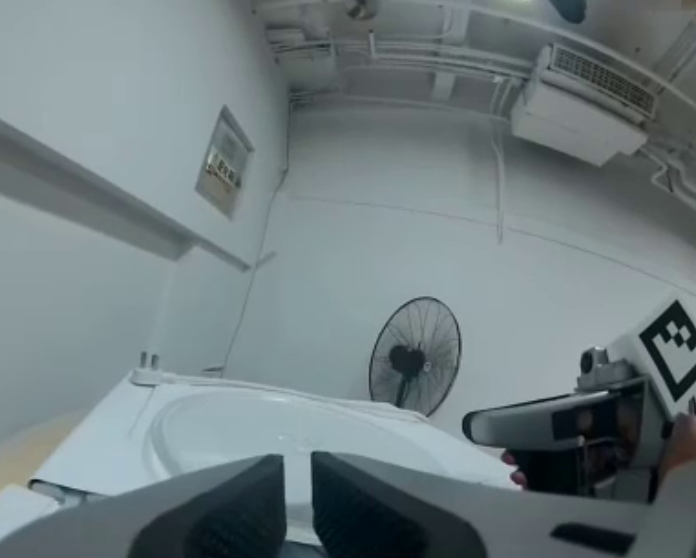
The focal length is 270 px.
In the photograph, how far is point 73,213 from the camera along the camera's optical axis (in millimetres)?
704

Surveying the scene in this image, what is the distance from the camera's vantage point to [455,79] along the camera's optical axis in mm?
2066

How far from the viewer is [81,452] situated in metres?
0.103

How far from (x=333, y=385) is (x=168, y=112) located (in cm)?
183.0

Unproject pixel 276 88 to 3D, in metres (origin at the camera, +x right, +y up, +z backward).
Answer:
(-0.491, 1.508, -1.931)

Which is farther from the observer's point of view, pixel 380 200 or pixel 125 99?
pixel 380 200

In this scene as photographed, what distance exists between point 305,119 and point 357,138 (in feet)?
1.646

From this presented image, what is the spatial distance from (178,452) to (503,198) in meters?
2.468

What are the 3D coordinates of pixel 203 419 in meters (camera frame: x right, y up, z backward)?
(-0.129, -0.129, -0.208)

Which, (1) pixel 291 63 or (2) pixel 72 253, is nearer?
(2) pixel 72 253

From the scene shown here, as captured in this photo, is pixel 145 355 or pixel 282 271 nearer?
pixel 145 355

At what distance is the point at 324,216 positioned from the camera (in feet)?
6.954

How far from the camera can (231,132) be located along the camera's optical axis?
1513 mm

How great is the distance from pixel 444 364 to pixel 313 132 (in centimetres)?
209.5

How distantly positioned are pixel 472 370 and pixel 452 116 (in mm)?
2039

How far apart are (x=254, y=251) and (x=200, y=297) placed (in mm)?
645

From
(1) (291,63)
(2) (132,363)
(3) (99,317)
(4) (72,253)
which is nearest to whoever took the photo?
(4) (72,253)

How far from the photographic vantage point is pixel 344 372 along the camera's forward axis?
1837mm

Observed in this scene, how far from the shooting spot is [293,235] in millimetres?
2091

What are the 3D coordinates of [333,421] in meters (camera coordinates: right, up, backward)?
(-0.013, -0.167, -0.297)

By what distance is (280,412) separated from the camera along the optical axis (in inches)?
11.07

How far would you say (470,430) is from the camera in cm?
18.4

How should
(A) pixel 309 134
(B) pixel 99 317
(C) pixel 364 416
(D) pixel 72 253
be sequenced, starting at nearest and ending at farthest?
(C) pixel 364 416 → (D) pixel 72 253 → (B) pixel 99 317 → (A) pixel 309 134
